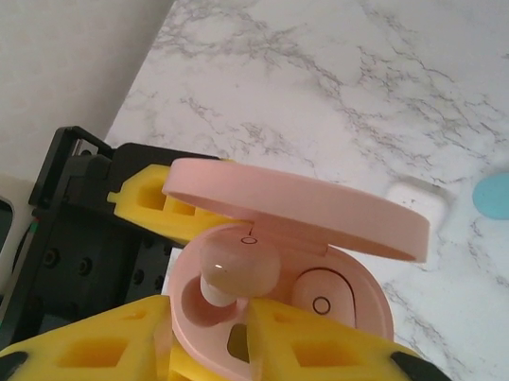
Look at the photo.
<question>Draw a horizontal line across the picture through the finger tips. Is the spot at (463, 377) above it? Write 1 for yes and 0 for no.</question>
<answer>0</answer>
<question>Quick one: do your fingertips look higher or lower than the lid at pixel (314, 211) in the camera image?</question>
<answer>lower</answer>
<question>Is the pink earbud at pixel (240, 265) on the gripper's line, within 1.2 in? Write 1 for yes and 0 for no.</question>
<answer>1</answer>
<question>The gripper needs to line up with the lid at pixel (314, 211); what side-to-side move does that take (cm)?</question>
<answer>right: 2.0</answer>
